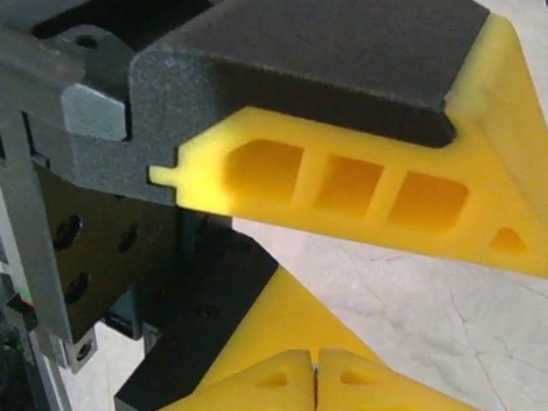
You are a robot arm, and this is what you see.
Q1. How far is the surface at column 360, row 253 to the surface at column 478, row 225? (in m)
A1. about 0.208 metres

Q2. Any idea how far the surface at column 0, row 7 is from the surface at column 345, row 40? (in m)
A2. about 0.050 metres

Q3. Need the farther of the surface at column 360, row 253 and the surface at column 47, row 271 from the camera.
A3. the surface at column 360, row 253

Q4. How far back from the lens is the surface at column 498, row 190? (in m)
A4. about 0.066 metres

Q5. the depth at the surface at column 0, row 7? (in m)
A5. about 0.078 metres

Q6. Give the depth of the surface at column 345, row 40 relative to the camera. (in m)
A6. about 0.068 metres

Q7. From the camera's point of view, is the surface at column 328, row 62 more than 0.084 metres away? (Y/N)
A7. N

